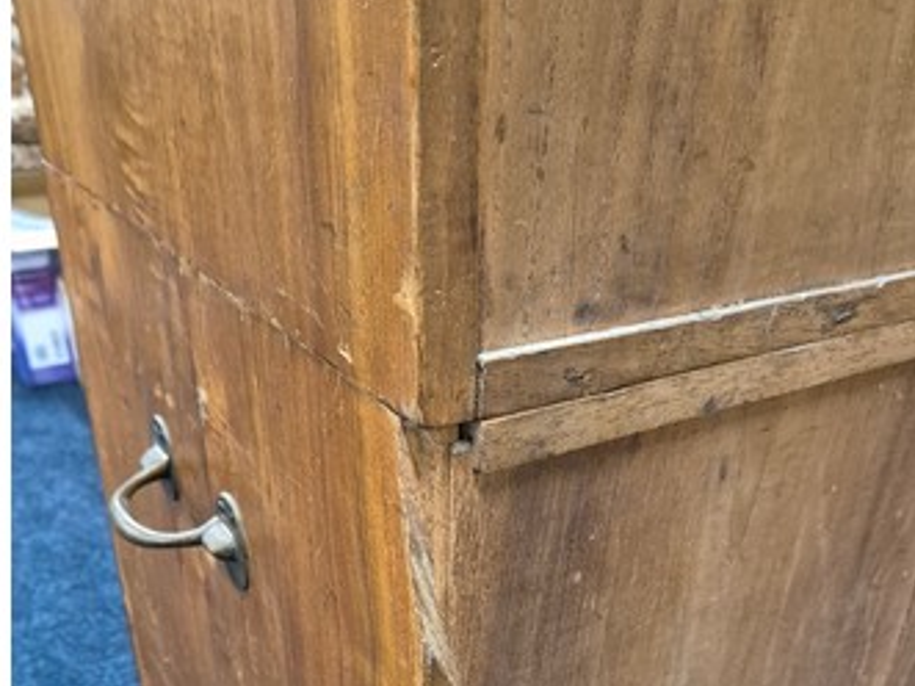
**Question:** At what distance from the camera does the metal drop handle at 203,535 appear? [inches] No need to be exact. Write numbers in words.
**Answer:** Twenty-nine inches.

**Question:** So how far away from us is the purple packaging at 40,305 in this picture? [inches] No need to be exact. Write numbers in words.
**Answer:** Seventy inches.

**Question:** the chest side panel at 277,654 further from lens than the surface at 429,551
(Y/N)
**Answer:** Y.

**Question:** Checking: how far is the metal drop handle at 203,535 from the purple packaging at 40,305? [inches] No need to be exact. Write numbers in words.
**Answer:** Forty-six inches.

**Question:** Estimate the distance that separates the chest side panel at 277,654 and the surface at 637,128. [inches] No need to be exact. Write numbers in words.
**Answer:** Thirteen inches.

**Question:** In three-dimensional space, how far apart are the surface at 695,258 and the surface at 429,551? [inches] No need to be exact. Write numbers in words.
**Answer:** Six inches.

